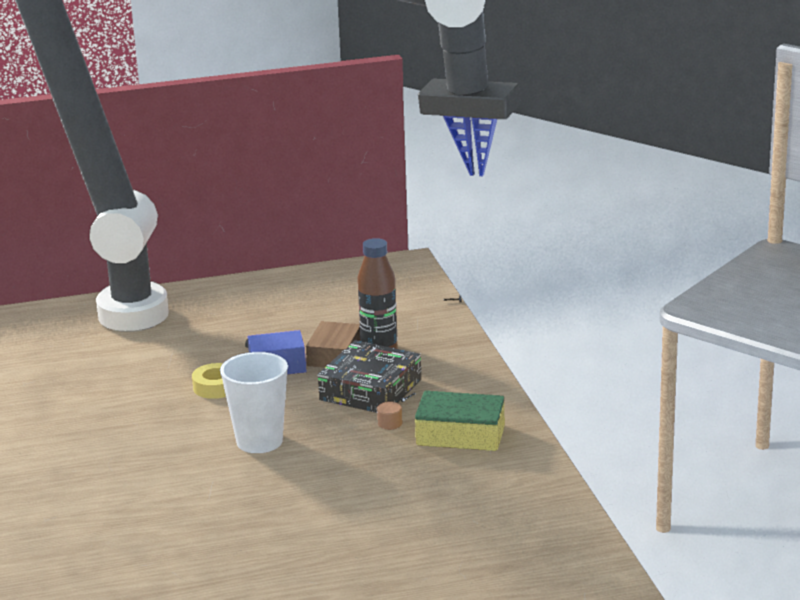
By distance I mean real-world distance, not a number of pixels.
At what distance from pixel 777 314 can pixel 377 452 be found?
134.6cm

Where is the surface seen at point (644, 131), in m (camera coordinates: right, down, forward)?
(0.703, -0.485, 5.262)

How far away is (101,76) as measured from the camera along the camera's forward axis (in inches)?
144.70

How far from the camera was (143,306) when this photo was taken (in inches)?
94.54

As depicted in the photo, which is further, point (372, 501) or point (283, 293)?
point (283, 293)

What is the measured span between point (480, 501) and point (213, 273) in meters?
0.854

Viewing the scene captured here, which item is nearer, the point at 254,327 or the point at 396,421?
the point at 396,421

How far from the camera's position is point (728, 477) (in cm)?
363.5

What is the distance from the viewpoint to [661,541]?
343.9 centimetres

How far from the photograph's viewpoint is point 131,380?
7.514 ft

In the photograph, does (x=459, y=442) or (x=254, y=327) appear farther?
(x=254, y=327)

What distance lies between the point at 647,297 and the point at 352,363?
2.244 m

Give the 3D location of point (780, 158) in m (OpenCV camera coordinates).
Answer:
(0.717, -0.267, 3.449)

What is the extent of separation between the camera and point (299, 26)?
225.77 inches

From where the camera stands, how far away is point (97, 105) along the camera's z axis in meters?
2.315

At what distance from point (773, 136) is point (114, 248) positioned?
5.081 feet

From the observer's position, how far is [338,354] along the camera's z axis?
229.1 cm
